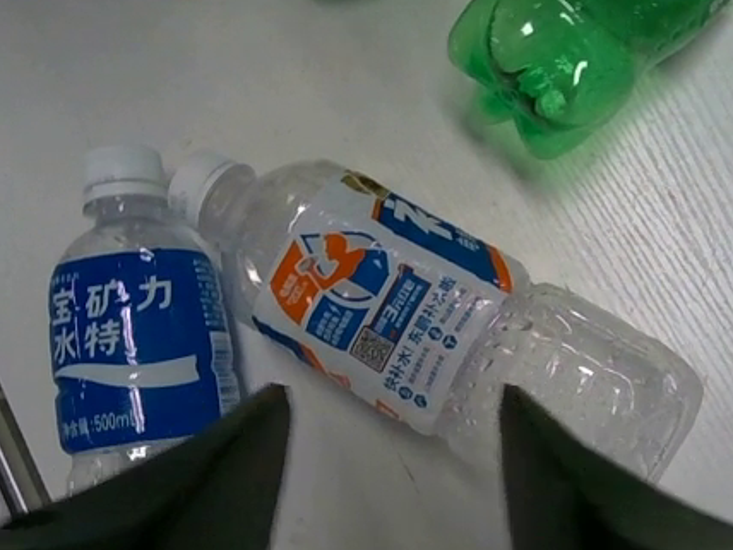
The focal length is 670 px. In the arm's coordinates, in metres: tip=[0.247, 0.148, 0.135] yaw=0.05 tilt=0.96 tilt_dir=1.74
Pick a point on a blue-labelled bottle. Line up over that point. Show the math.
Blue-labelled bottle: at (139, 334)
Spot straight below the gripper: (433, 392)
Error right in the image ≈ -0.103 m
Error up in the image ≈ 0.019 m
Image right, in the arm's axes = (cos(yaw), sin(yaw)) = (cos(0.05), sin(0.05)) = (0.999, 0.050)
Image up, in the arm's axes = (-sin(yaw), cos(yaw)) = (-0.050, 0.999)
Move = error right × image right + error up × image up = -0.103 × (0.999, 0.050) + 0.019 × (-0.050, 0.999) = (-0.104, 0.014) m
Goal = tip + move = (0.247, 0.148) + (-0.104, 0.014) = (0.143, 0.162) m
Distance to move = √((-0.104)² + 0.014²) = 0.105 m
Lined up before moving (within 0.02 m)? 0.105 ≥ 0.02, so no
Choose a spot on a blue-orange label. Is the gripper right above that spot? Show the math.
Blue-orange label: at (405, 326)
Spot straight below the gripper: (433, 392)
Error right in the image ≈ -0.008 m
Error up in the image ≈ 0.020 m
Image right, in the arm's axes = (cos(yaw), sin(yaw)) = (cos(0.05), sin(0.05)) = (0.999, 0.050)
Image up, in the arm's axes = (-sin(yaw), cos(yaw)) = (-0.050, 0.999)
Move = error right × image right + error up × image up = -0.008 × (0.999, 0.050) + 0.020 × (-0.050, 0.999) = (-0.009, 0.020) m
Goal = tip + move = (0.247, 0.148) + (-0.009, 0.020) = (0.238, 0.168) m
Distance to move = √((-0.009)² + 0.020²) = 0.022 m
Lined up (within 0.02 m)? 0.022 ≥ 0.02, so no
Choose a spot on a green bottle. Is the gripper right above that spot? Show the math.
Green bottle: at (610, 9)
Spot straight below the gripper: (433, 392)
Error right in the image ≈ 0.055 m
Error up in the image ≈ 0.120 m
Image right, in the arm's axes = (cos(yaw), sin(yaw)) = (cos(0.05), sin(0.05)) = (0.999, 0.050)
Image up, in the arm's axes = (-sin(yaw), cos(yaw)) = (-0.050, 0.999)
Move = error right × image right + error up × image up = 0.055 × (0.999, 0.050) + 0.120 × (-0.050, 0.999) = (0.049, 0.123) m
Goal = tip + move = (0.247, 0.148) + (0.049, 0.123) = (0.296, 0.271) m
Distance to move = √(0.049² + 0.123²) = 0.132 m
Lined up (within 0.02 m)? 0.132 ≥ 0.02, so no
